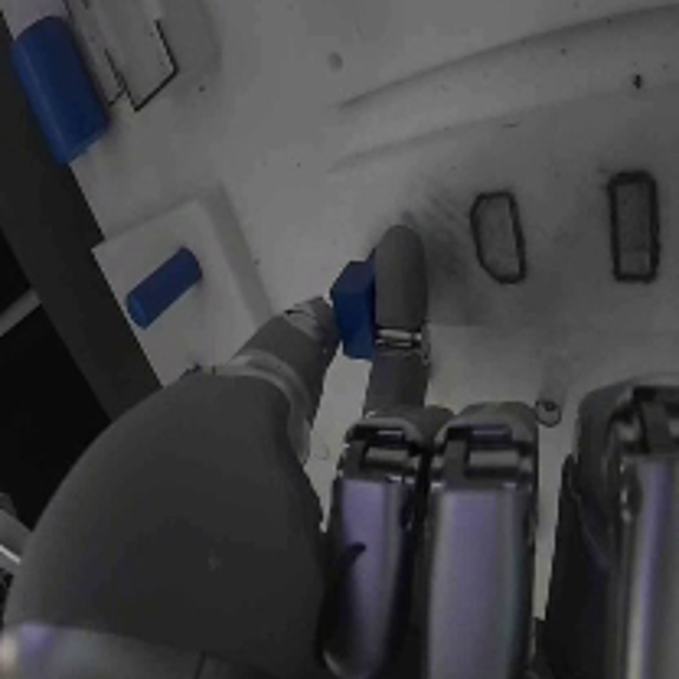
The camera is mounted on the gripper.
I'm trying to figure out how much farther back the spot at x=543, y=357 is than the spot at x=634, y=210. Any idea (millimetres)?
47

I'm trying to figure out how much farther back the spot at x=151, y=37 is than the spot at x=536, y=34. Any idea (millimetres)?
49

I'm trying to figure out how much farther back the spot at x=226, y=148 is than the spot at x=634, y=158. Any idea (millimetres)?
88

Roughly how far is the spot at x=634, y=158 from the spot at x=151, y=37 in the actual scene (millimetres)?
154

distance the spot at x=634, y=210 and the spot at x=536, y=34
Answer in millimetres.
41

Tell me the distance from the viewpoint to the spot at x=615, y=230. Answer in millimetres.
99

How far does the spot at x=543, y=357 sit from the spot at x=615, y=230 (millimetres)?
50

